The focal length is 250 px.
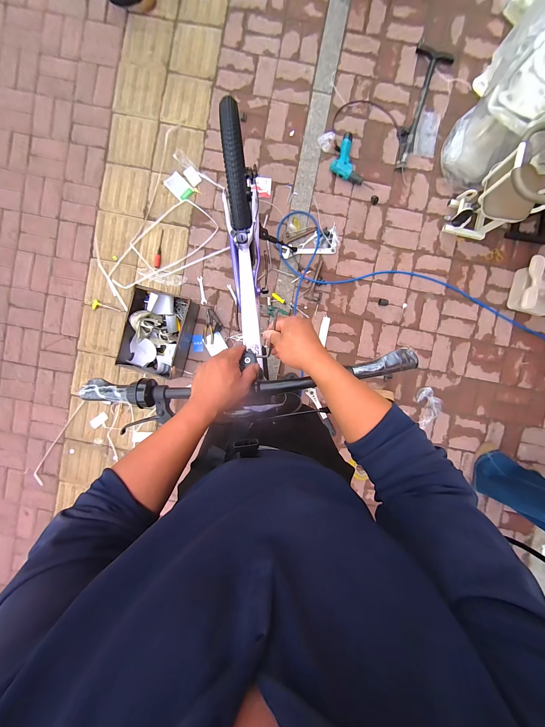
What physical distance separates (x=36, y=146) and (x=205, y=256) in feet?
3.49

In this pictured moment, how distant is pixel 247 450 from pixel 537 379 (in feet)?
5.59

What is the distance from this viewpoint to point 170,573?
0.712ft

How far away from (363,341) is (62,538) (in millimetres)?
1323

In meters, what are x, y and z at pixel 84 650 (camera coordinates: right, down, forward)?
(-0.126, 0.192, 0.169)

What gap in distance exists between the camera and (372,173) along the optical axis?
1312 millimetres

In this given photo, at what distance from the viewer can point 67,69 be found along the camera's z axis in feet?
4.30

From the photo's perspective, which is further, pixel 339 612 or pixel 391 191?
pixel 391 191

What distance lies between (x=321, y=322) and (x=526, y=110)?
3.832 ft

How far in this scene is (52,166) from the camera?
133.1cm

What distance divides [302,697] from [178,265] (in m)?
1.49

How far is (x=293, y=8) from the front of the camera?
1295 mm

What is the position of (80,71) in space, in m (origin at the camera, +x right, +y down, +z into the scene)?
(-1.005, -1.522, 1.317)

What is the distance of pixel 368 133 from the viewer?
1313mm

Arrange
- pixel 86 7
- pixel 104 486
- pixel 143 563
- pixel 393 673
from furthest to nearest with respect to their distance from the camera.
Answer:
1. pixel 86 7
2. pixel 104 486
3. pixel 143 563
4. pixel 393 673

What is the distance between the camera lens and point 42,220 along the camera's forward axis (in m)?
1.35

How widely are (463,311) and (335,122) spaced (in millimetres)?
1188

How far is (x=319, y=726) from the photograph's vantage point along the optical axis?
0.440ft

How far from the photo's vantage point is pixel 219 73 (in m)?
1.30

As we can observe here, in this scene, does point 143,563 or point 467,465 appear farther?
point 467,465

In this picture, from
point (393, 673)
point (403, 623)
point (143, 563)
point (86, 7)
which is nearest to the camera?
point (393, 673)

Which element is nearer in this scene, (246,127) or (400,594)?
(400,594)

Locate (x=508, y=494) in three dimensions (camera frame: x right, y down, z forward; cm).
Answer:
(108.9, 60.3, 116.2)
